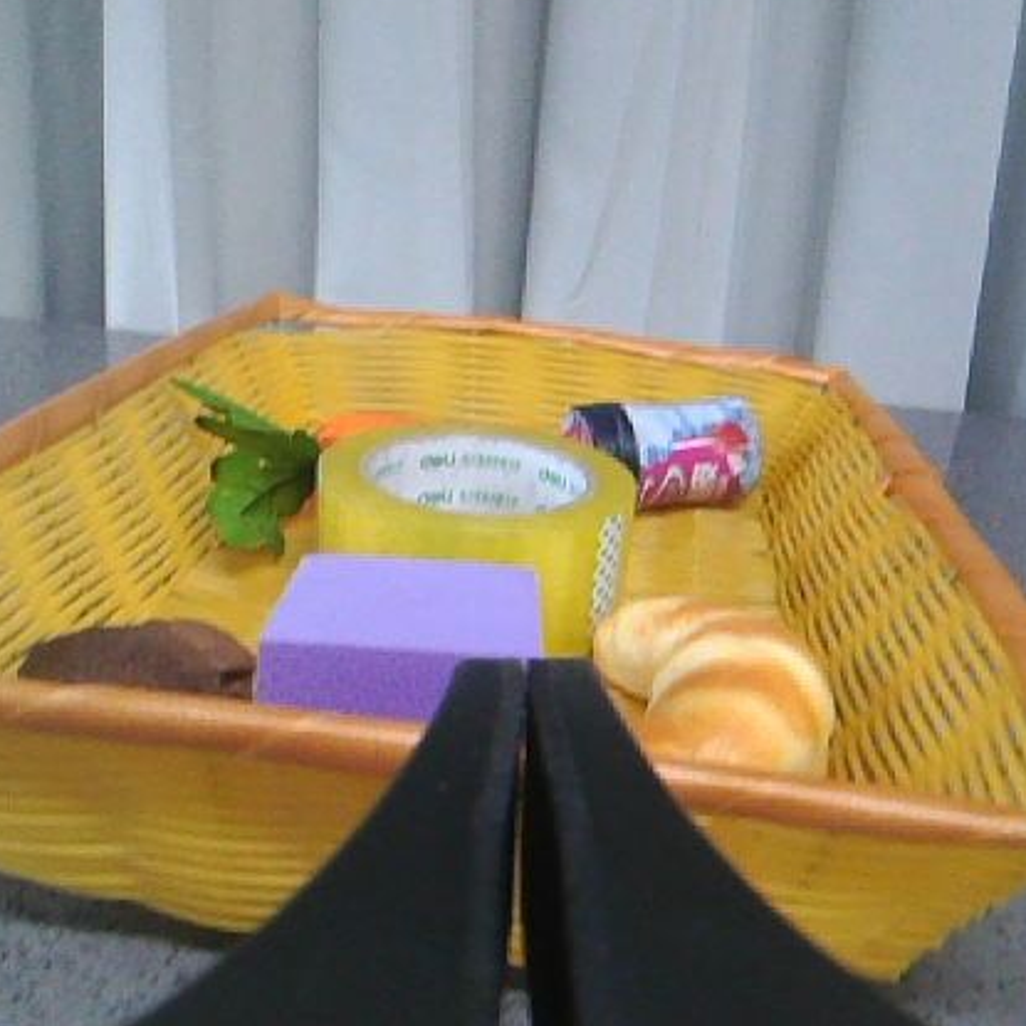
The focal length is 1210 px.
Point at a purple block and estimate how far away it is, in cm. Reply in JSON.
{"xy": [367, 634], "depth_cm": 26.2}
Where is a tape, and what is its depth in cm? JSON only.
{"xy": [470, 493], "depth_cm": 46.4}
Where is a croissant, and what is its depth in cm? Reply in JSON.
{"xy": [735, 686], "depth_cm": 31.1}
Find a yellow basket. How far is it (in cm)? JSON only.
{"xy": [982, 772], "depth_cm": 27.6}
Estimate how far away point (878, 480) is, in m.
0.444
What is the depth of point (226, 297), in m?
0.794
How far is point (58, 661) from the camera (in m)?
0.299
